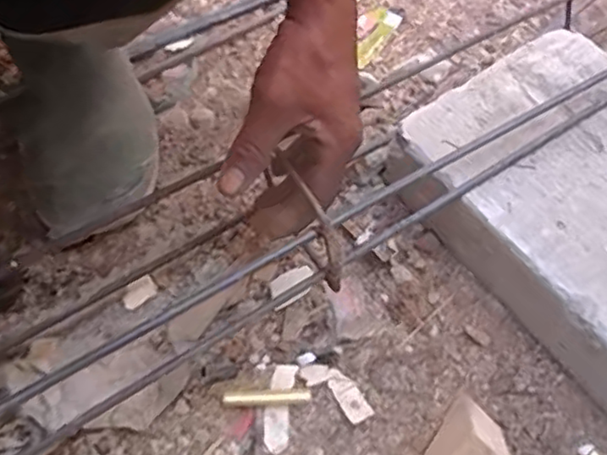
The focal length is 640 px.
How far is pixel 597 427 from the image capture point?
42.6 cm

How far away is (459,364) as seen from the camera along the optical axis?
453 millimetres

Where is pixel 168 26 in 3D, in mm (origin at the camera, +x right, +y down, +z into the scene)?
(-136, -207, 640)

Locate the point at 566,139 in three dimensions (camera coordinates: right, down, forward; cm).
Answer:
(19.5, -6.6, 45.9)

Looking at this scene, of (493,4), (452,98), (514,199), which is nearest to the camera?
(514,199)

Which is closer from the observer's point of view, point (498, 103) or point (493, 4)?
point (498, 103)

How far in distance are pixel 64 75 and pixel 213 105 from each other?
0.434ft

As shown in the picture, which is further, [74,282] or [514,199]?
[74,282]

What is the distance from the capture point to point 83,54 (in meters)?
0.502

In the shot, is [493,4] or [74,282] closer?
[74,282]

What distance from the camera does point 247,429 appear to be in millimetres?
440

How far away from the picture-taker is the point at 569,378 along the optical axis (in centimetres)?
44.2

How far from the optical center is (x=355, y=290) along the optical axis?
48.6 cm

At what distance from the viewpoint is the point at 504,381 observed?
1.459 feet

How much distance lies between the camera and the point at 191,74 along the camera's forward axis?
1.979 ft

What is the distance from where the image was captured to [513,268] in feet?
1.427

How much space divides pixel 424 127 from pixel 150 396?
26.3 cm

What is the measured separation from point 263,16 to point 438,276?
334 mm

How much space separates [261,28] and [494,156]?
0.974 feet

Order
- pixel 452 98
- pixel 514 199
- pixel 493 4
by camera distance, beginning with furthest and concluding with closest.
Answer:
pixel 493 4 → pixel 452 98 → pixel 514 199

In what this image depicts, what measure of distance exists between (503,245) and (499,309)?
5.9 cm

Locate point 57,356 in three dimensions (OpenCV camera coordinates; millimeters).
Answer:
(-159, 81, 441)

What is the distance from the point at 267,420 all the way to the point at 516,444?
0.538 feet
